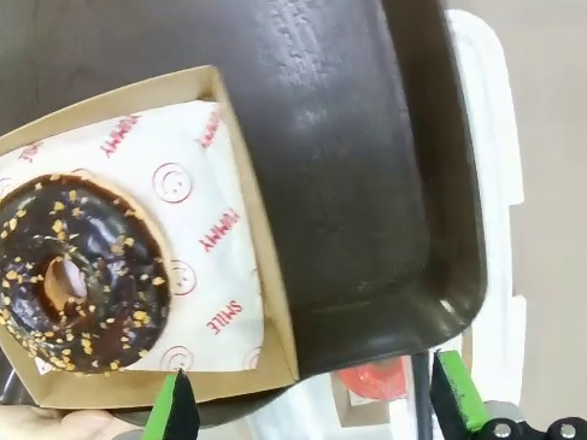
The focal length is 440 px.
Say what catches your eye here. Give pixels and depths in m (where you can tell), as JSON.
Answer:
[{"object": "tray", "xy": [370, 132], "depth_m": 0.204}, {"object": "chocolate donut", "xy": [75, 274]}]

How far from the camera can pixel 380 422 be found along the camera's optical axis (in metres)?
0.45

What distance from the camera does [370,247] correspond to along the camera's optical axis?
22.0 cm

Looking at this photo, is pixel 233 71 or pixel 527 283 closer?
pixel 233 71

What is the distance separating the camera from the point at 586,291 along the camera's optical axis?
418mm

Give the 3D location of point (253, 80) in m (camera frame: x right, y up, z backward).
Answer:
(-0.019, 0.067, -0.203)

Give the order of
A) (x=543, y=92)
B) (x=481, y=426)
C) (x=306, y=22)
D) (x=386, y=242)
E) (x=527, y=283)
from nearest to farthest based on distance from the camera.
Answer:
(x=481, y=426), (x=306, y=22), (x=386, y=242), (x=543, y=92), (x=527, y=283)

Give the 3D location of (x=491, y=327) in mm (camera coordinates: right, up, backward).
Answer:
(215, -113, -430)

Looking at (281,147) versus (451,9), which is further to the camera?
(451,9)

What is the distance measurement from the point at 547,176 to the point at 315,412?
1.181ft

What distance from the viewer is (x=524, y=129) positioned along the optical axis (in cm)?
37.4

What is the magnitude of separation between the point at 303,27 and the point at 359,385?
353mm

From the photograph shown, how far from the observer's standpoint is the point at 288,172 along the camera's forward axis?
213mm

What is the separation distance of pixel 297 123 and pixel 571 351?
460 millimetres

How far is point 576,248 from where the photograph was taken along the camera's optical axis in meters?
0.41

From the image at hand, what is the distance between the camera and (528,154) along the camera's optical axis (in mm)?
382

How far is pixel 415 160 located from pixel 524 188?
25.2 cm

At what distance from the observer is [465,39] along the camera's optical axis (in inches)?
13.30
